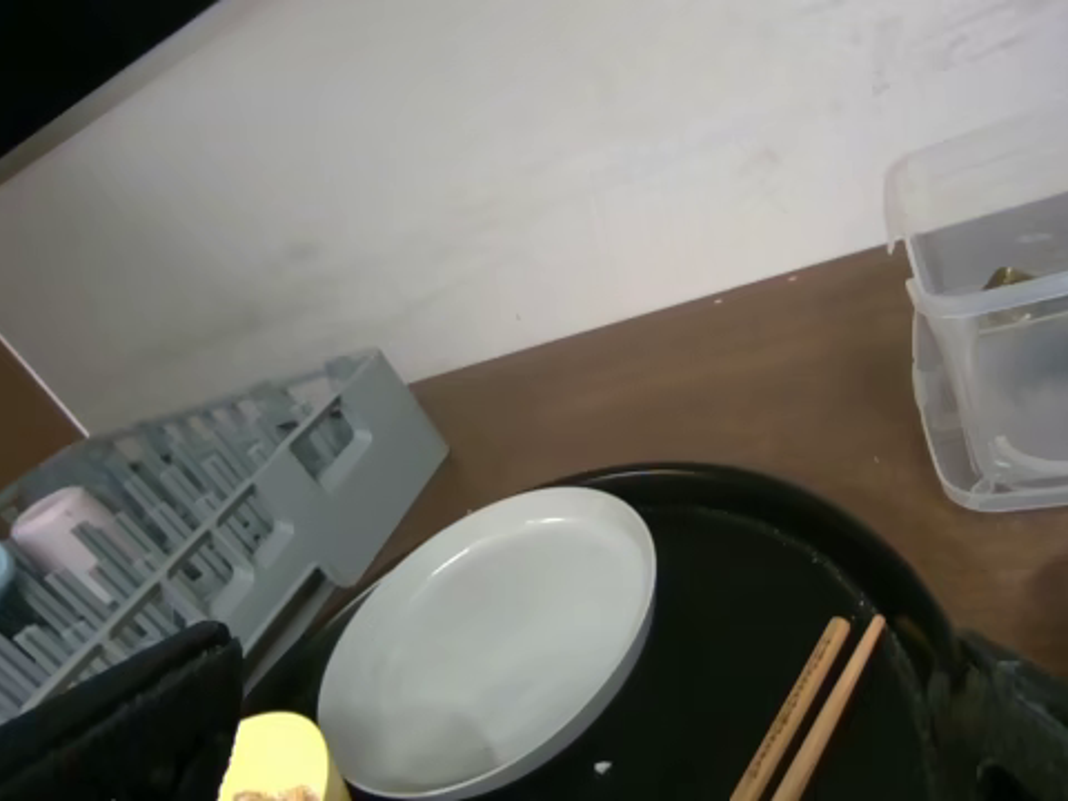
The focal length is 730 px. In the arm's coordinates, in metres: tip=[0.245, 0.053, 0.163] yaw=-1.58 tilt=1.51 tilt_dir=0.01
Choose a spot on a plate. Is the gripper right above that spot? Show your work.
Plate: at (495, 635)
Going straight down, the gripper lands: below the picture
Offset right in the picture ≈ -0.130 m
Offset up in the picture ≈ 0.208 m
Picture right, in the arm's axes = (cos(yaw), sin(yaw)) = (cos(-1.58), sin(-1.58)) = (-0.009, -1.000)
Picture up, in the arm's axes = (-sin(yaw), cos(yaw)) = (1.000, -0.009)
Move = offset right × picture right + offset up × picture up = -0.130 × (-0.009, -1.000) + 0.208 × (1.000, -0.009) = (0.209, 0.128) m
Goal = tip + move = (0.245, 0.053) + (0.209, 0.128) = (0.454, 0.181) m
Distance to move = √(0.209² + 0.128²) = 0.245 m
Lined up (within 0.02 m)? 0.245 ≥ 0.02, so no
